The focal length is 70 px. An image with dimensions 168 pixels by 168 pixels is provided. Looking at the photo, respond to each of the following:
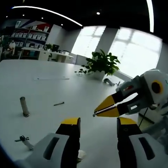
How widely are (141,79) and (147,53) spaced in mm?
2489

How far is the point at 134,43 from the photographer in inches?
70.39

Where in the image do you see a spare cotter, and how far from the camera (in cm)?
[59, 103], 29.3 cm

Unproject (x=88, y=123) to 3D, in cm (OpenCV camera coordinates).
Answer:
(1.1, 14.4, 24.2)

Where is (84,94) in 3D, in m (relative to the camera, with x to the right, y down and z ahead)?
(0.005, 0.060, 0.447)

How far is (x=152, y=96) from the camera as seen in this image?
102 mm

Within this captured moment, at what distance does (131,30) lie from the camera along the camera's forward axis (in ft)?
5.85

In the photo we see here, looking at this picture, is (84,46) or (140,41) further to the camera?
(84,46)

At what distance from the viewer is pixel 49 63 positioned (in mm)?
835

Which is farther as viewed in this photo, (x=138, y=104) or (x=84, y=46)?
(x=84, y=46)

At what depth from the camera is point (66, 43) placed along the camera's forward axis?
4442 millimetres

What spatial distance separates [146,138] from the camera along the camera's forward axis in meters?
0.04

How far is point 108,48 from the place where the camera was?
7.923ft

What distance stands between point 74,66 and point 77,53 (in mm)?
2919

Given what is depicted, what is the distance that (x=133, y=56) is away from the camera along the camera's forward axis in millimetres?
1899

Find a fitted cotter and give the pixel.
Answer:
(19, 139)

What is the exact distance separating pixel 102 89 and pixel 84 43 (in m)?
3.54

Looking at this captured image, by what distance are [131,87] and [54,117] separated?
0.25 metres

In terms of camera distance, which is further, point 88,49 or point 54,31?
point 54,31
